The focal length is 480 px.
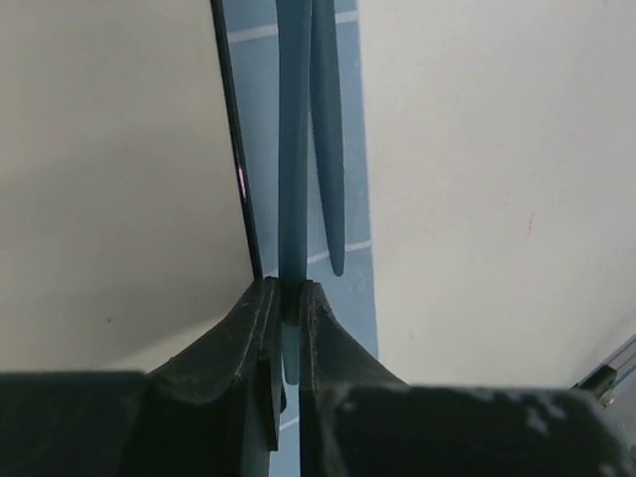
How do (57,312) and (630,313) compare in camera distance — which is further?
(630,313)

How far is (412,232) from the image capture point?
211mm

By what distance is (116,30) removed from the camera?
4.01 inches

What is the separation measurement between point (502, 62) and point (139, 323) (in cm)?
17.3

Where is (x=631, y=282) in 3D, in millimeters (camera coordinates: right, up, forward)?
(263, -37, 407)

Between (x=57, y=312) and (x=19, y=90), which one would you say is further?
(x=57, y=312)

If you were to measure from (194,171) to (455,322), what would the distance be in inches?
7.28

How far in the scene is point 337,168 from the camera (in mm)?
166

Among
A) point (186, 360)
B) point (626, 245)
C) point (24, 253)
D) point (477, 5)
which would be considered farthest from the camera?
point (626, 245)

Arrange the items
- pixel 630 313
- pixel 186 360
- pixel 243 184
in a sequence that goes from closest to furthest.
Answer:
pixel 186 360 < pixel 243 184 < pixel 630 313

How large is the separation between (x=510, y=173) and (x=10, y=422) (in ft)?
0.781

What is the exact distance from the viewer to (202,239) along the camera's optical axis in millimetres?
135

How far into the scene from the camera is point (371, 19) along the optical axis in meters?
0.155

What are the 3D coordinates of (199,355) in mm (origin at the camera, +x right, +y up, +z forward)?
(-21, -21, 86)

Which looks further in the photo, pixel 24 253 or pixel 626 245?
pixel 626 245

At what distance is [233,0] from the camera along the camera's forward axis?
0.410 feet

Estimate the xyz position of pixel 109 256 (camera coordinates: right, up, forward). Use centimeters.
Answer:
(-5.4, -0.5, 12.2)

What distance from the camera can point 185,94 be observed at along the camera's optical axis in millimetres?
116

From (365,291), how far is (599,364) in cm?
35.4

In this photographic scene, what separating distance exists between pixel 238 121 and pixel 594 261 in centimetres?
30.6

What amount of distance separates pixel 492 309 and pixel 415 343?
0.062 meters

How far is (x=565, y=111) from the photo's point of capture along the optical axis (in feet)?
0.796

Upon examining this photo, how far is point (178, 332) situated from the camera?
0.143 metres
